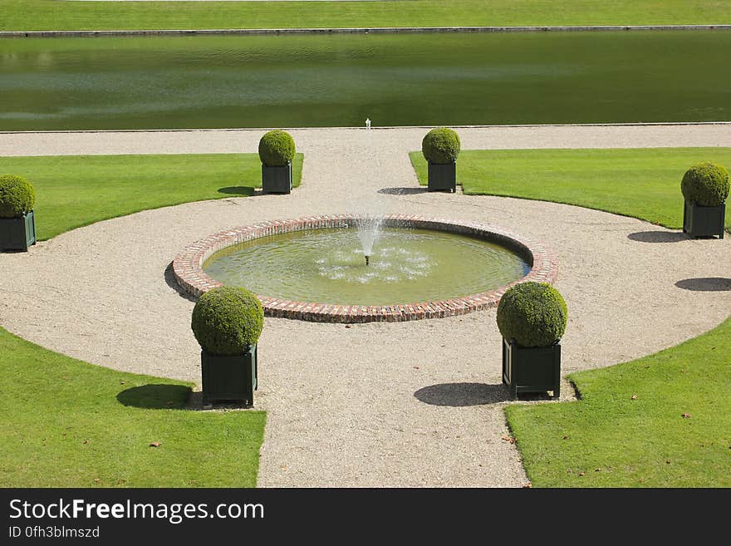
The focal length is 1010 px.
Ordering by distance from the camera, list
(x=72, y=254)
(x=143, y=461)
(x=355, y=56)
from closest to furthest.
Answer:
(x=143, y=461) → (x=72, y=254) → (x=355, y=56)

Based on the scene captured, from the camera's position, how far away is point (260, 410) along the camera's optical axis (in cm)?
1284

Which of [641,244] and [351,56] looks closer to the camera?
[641,244]

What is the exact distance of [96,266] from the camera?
19.2 meters

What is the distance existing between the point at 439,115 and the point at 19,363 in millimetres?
28727

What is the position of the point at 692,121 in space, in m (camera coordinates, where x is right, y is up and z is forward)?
(12.49, 5.78, 38.75)

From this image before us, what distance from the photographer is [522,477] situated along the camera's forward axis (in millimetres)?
10977

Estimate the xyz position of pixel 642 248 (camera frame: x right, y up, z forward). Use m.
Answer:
(5.56, 0.50, 20.36)

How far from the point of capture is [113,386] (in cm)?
1345

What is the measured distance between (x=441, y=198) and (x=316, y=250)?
5426 mm

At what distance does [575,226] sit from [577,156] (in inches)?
339

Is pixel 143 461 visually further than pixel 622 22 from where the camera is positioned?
No

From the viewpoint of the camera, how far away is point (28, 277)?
18547mm

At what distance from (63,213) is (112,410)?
463 inches

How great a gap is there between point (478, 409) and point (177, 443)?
3765 mm

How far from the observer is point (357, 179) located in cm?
2684

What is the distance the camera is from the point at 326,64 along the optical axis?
59.1 meters

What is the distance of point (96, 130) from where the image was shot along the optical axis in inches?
1390

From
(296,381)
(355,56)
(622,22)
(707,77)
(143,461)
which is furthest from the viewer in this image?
(622,22)

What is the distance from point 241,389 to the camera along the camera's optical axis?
12.9 m

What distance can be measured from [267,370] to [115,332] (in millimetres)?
2928

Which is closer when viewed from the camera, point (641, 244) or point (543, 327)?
point (543, 327)

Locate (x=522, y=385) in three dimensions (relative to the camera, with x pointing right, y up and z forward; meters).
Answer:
(2.02, -1.45, 13.07)
